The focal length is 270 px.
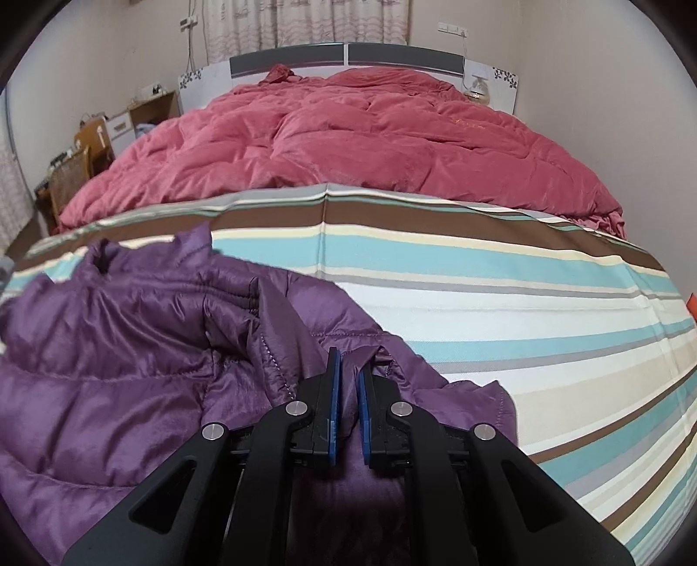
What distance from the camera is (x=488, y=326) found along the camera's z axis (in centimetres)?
19.1

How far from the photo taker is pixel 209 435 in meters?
0.06

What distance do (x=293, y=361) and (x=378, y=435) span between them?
0.214ft

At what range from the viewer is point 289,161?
419 mm

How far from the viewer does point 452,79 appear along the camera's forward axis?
149.9 cm

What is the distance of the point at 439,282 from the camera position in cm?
21.6

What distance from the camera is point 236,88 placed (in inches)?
44.71

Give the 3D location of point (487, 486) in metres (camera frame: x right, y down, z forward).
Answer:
(0.033, 0.047, 0.046)

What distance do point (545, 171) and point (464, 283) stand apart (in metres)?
0.56

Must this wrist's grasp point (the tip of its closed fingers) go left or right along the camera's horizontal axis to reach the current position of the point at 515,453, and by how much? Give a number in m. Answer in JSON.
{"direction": "right", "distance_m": 0.045}

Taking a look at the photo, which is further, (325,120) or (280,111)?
(280,111)

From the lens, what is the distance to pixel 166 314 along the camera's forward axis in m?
0.14

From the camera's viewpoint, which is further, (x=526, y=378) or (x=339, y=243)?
(x=339, y=243)

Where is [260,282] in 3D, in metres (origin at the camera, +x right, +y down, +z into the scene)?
(-0.053, -0.005, 0.153)

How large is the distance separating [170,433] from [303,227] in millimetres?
210

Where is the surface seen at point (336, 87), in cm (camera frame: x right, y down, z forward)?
(-7.0, -107.5, 112.0)

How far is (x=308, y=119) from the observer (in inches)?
21.22

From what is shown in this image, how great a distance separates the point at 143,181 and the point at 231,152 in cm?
21.1

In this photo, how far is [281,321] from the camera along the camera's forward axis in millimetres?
138

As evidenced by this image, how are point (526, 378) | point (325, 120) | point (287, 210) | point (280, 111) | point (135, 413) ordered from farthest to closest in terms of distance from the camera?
point (280, 111) → point (325, 120) → point (287, 210) → point (526, 378) → point (135, 413)

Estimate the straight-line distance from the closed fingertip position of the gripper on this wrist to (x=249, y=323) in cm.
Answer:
6.1

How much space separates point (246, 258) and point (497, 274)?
23.3cm

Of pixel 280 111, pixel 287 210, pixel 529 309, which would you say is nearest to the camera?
pixel 529 309

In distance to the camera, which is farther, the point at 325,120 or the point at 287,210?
the point at 325,120

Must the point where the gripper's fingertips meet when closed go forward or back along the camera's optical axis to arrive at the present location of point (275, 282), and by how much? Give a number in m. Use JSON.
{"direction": "forward", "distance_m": 0.039}

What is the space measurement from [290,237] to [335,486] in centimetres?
21.2

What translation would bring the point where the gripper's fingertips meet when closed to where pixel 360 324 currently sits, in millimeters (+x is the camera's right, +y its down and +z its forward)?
(5, -17, 24)
